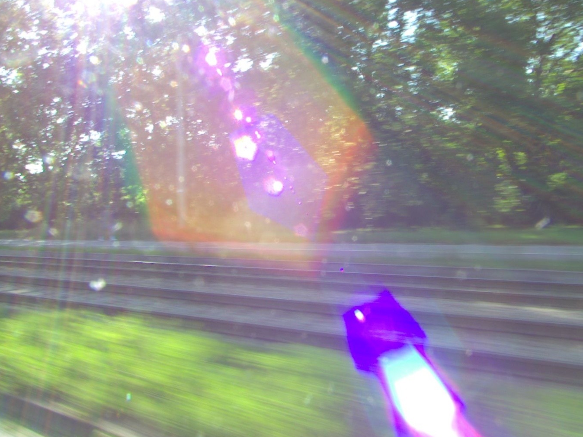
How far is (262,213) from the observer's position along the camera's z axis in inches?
984

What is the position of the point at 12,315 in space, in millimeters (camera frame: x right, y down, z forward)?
(-3769, 1258, 5911)

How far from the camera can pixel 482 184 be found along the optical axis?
63.8 feet

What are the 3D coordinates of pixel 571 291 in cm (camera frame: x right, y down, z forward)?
(484, 121, 711)

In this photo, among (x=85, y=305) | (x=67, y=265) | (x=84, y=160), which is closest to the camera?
(x=85, y=305)

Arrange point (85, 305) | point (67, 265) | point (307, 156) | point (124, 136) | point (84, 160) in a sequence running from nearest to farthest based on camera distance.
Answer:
point (85, 305), point (67, 265), point (307, 156), point (84, 160), point (124, 136)

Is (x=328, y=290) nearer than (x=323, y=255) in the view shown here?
Yes

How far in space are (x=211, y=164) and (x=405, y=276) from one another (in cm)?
2506

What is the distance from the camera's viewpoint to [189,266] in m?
11.6

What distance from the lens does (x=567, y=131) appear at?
824 inches

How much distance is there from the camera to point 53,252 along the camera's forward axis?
635 inches

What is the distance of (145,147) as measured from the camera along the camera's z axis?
31911 millimetres

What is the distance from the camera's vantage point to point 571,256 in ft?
33.4

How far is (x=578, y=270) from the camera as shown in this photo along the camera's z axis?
7.85 meters

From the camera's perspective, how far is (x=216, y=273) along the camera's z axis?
11.1 metres

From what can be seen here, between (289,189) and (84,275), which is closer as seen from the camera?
(84,275)

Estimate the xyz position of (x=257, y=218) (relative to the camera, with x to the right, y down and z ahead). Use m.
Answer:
(-1.99, -0.02, 25.27)

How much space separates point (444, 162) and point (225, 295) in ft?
58.8

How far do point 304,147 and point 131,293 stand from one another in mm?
17402

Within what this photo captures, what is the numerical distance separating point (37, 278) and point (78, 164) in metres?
20.8

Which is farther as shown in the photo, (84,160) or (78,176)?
(78,176)

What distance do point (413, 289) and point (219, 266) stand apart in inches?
254

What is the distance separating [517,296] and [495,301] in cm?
114
